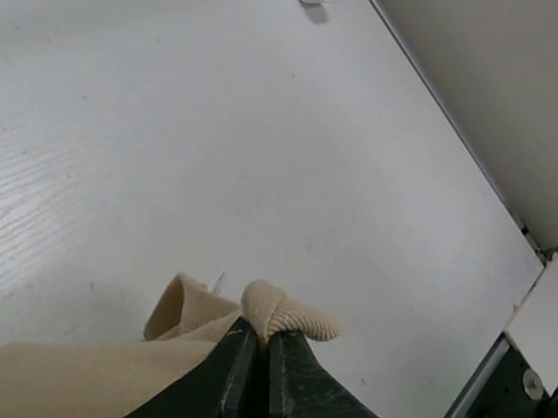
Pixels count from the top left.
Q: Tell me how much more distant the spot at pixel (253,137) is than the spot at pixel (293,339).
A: about 0.333m
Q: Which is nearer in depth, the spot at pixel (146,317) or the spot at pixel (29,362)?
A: the spot at pixel (29,362)
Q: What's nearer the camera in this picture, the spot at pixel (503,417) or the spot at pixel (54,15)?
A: the spot at pixel (54,15)
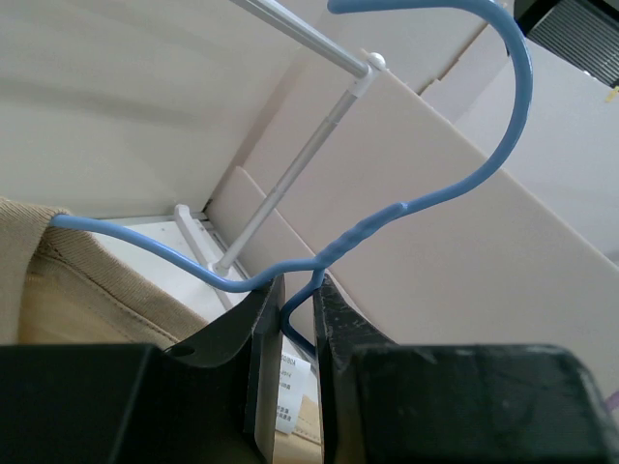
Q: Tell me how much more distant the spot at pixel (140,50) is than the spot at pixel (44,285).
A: about 0.401m
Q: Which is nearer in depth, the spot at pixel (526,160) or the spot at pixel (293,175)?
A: the spot at pixel (293,175)
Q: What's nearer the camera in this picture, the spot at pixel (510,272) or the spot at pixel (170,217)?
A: the spot at pixel (510,272)
